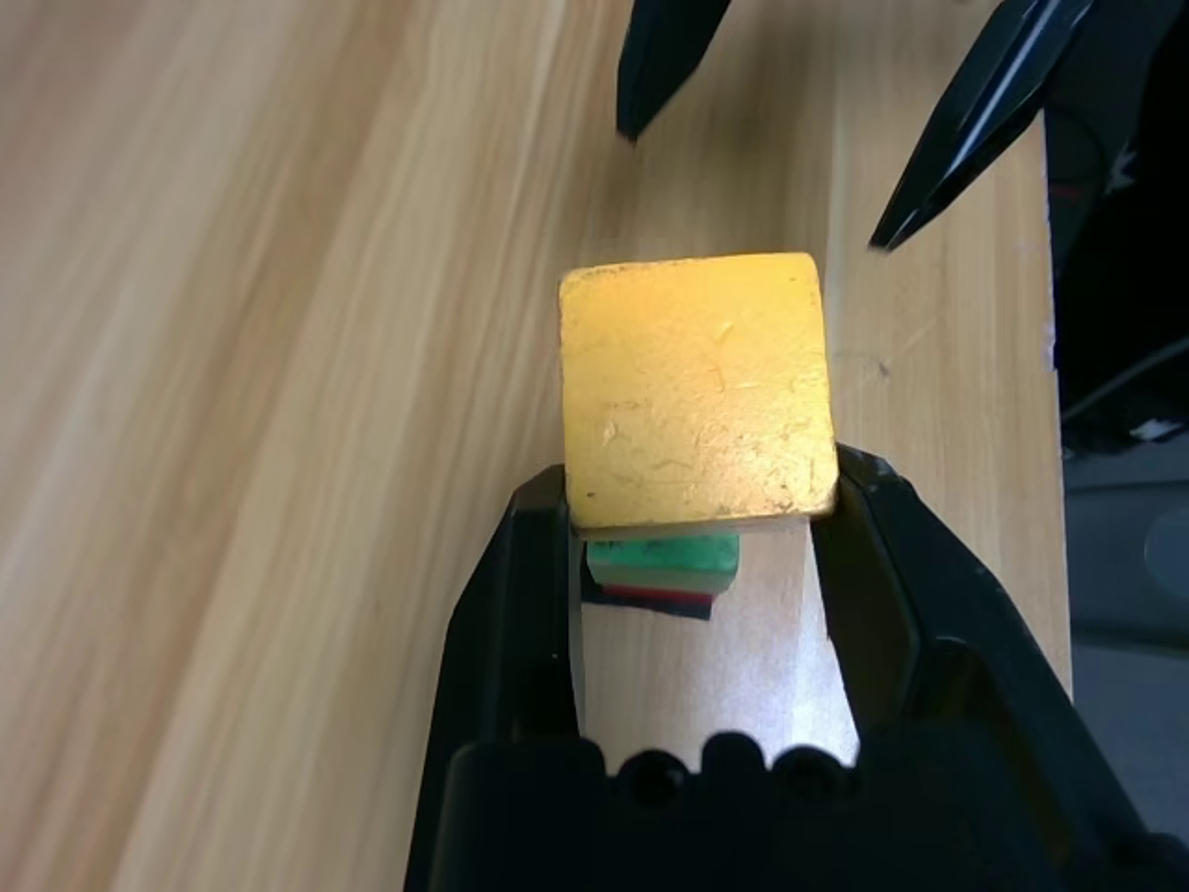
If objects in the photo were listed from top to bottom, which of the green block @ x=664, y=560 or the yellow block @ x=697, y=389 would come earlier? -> the yellow block
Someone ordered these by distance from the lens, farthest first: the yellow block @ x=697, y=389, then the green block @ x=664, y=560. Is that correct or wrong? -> wrong
